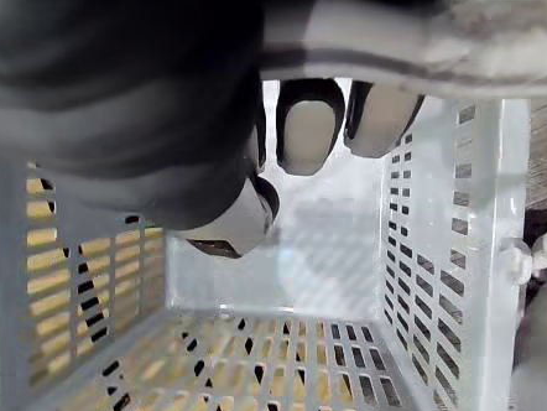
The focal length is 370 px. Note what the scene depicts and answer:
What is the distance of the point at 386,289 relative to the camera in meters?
0.334

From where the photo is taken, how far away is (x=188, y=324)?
325 millimetres

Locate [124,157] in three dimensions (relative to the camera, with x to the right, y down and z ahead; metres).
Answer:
(-0.022, -0.007, 0.053)

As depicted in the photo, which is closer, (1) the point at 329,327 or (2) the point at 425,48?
(2) the point at 425,48

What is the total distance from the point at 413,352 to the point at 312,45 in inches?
9.71

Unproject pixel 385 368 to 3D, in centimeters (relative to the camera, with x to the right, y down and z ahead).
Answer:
(7.9, 11.5, 27.6)

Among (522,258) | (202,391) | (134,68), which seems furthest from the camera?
(202,391)

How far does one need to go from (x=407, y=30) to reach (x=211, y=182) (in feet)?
0.132

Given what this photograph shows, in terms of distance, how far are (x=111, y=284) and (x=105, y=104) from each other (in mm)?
259

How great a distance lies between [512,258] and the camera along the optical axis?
0.479 ft

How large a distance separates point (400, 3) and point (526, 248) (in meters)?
0.124

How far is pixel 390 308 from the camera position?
31.8 centimetres

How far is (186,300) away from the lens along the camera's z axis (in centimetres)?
35.1

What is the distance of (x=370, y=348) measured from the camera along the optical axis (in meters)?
0.304

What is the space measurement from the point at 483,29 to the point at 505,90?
0.037 feet

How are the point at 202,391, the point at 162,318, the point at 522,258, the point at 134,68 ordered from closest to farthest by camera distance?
the point at 134,68
the point at 522,258
the point at 202,391
the point at 162,318

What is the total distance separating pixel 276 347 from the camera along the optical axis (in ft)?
0.977

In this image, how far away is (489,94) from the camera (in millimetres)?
65

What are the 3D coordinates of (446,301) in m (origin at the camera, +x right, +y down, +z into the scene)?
(0.091, 0.051, 0.209)

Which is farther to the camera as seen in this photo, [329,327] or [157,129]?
[329,327]

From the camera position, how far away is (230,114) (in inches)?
2.31

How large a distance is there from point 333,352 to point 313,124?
24.9 centimetres

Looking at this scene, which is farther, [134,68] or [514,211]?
[514,211]
